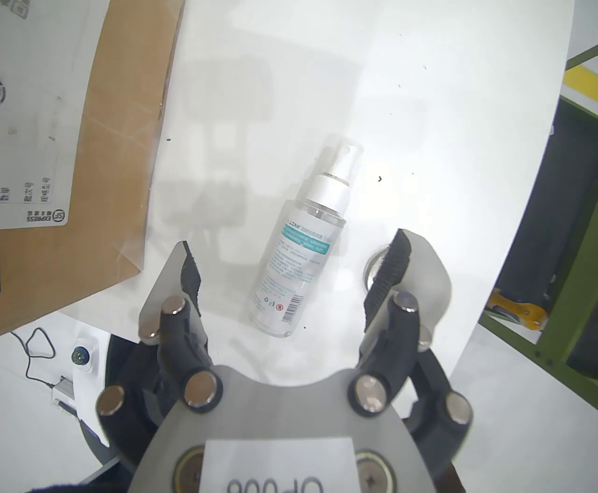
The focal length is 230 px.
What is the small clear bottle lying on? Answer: A white table
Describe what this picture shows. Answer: A two-jawed gripper is held over a white table with a small clear spray bottle lying on it and a brown cardboard box at the left.
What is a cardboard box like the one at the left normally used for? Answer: It is normally used for packing, storing or shipping things.
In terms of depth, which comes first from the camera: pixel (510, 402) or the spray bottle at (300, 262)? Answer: the spray bottle at (300, 262)
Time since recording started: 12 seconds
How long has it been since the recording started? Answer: 12 seconds
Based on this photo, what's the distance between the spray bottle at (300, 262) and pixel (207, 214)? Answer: ~93 millimeters
